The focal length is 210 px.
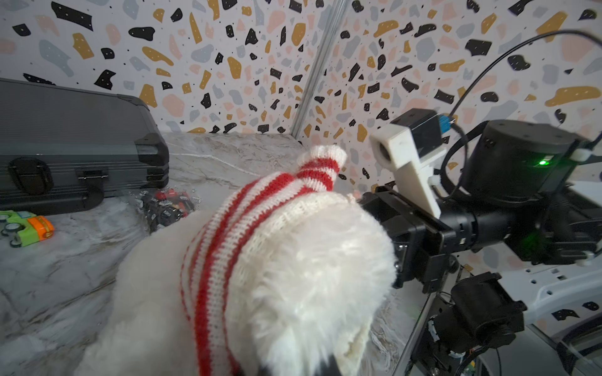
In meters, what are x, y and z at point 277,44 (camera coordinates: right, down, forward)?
(-0.063, -0.467, 0.688)

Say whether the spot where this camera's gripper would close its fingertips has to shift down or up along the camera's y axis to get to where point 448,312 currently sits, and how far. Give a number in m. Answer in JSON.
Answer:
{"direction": "down", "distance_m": 0.147}

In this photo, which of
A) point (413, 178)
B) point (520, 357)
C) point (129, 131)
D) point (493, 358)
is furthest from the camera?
point (520, 357)

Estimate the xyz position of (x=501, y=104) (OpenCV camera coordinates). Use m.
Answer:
(0.538, -0.229, 0.555)

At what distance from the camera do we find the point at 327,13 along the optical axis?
0.740m

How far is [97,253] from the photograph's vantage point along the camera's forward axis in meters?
0.302

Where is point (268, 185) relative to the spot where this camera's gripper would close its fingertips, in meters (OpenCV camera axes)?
(-0.012, -0.056, 0.003)

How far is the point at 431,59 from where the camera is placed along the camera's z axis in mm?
632

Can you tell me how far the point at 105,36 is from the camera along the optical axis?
0.439 meters

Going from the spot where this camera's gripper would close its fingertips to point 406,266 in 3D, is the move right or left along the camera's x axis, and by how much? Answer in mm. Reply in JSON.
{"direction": "right", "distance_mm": 101}

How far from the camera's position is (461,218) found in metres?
0.198

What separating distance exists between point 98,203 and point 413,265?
0.459m

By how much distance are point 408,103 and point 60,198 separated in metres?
0.853

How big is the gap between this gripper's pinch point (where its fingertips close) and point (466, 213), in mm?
199

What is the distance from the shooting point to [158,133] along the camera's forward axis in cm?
39.7

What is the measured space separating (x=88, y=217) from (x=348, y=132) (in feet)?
2.525

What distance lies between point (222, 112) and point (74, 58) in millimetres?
341

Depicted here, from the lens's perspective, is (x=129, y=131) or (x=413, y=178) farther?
(x=129, y=131)

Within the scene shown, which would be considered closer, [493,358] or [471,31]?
[493,358]

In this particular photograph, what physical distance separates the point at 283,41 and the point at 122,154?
598 mm

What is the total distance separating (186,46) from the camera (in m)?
0.535

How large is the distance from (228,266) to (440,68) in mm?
803

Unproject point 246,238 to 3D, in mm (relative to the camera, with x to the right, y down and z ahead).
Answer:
(-19, 14, 79)

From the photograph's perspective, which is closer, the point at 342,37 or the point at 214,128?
the point at 214,128

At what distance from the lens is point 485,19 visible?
0.554 metres

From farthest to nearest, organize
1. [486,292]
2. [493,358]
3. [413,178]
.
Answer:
[493,358] > [486,292] > [413,178]

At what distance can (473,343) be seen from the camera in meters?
0.353
